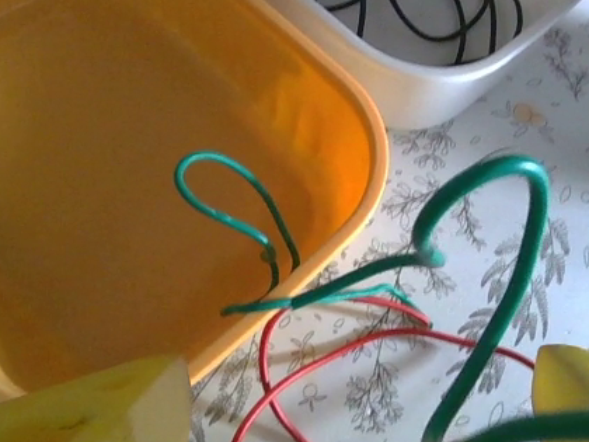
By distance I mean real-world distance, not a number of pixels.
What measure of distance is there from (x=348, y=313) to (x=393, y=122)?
9.5 cm

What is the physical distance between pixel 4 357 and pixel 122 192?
93mm

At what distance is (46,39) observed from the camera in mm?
298

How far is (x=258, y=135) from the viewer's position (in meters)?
0.28

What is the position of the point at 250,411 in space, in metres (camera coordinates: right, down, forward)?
(-0.017, 0.075, 0.225)

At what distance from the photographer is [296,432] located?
22.3 cm

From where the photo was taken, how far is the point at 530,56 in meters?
0.30

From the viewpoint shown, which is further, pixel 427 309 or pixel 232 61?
pixel 232 61

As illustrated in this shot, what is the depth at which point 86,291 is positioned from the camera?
245 millimetres

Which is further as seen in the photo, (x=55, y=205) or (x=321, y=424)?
(x=55, y=205)

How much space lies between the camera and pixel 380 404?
0.752 feet

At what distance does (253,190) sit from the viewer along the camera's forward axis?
0.27 m

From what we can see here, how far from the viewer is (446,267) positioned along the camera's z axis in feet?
0.83

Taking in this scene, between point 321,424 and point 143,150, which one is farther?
point 143,150

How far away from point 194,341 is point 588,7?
30.6cm

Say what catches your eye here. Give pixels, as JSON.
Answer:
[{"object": "green cable", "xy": [505, 313]}]

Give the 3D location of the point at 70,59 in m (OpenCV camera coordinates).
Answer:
(-0.117, -0.085, 0.293)

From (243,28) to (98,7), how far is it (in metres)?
0.11
